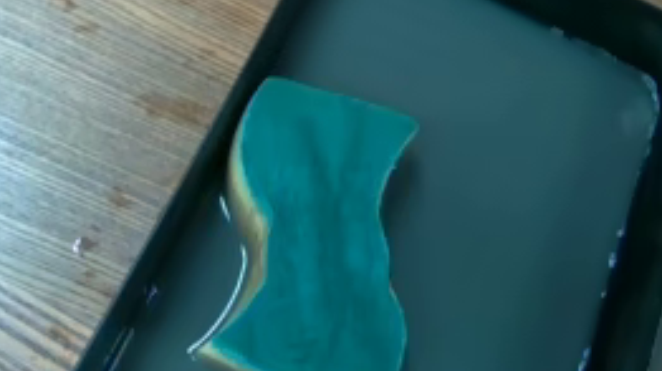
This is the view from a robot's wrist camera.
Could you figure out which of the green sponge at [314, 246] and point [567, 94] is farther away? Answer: In terms of distance to the camera, between the green sponge at [314, 246] and point [567, 94] the larger belongs to point [567, 94].
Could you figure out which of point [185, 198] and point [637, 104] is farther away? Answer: In terms of distance to the camera, between point [185, 198] and point [637, 104] the larger belongs to point [637, 104].
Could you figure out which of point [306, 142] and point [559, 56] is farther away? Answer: In terms of distance to the camera, between point [306, 142] and point [559, 56] the larger belongs to point [559, 56].
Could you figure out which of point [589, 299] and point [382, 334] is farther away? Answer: In terms of distance to the camera, between point [589, 299] and point [382, 334] the larger belongs to point [589, 299].
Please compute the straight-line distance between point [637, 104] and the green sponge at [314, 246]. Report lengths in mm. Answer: Going straight from point [637, 104] to the green sponge at [314, 246] covers 182 millimeters.
